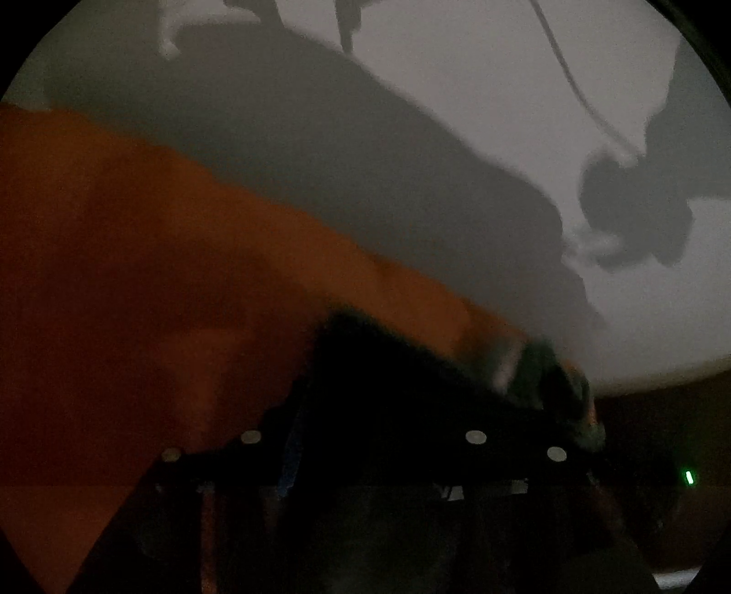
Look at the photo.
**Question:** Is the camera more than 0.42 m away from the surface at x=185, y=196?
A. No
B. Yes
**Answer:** A

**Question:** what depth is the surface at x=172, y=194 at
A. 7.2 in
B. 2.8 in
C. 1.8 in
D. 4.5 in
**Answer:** A

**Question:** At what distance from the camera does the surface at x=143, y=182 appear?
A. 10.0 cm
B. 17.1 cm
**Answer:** B

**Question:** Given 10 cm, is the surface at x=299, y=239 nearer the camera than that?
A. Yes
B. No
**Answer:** B

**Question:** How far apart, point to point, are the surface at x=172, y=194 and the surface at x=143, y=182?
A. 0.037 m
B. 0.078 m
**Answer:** A

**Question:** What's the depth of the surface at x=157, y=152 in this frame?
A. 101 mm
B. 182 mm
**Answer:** B

